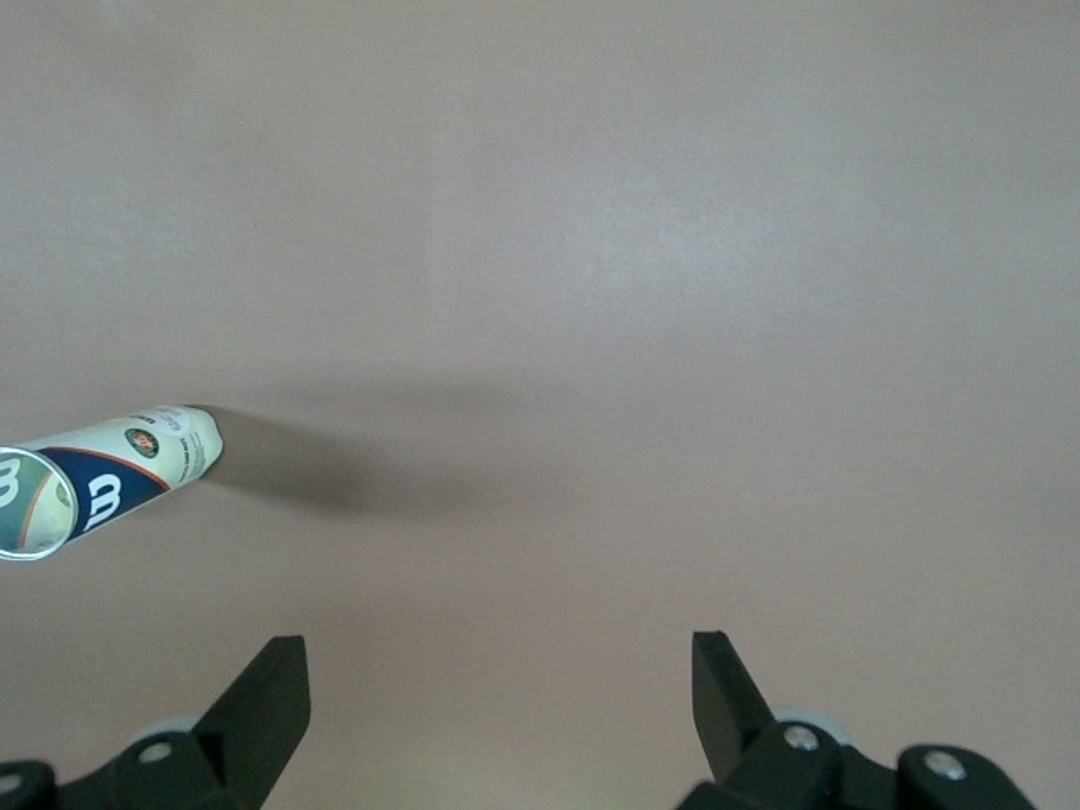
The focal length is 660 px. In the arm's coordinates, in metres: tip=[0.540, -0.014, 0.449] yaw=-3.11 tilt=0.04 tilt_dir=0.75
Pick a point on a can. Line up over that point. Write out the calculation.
Can: at (73, 481)
Going straight down, the gripper lands at: (543, 401)
Offset right in the picture ≈ -0.301 m
Offset up in the picture ≈ -0.023 m
Picture right, in the arm's axes = (cos(yaw), sin(yaw)) = (cos(-3.11), sin(-3.11)) = (-1.000, -0.032)
Picture up, in the arm's axes = (-sin(yaw), cos(yaw)) = (0.032, -1.000)
Move = offset right × picture right + offset up × picture up = -0.301 × (-1.000, -0.032) + (-0.023) × (0.032, -1.000) = (0.300, 0.033) m
New position = tip + move = (0.540, -0.014) + (0.300, 0.033) = (0.840, 0.019) m
Length of the move = √(0.300² + 0.033²) = 0.302 m
Lined up to begin with (within 0.02 m)? 0.302 ≥ 0.02, so no
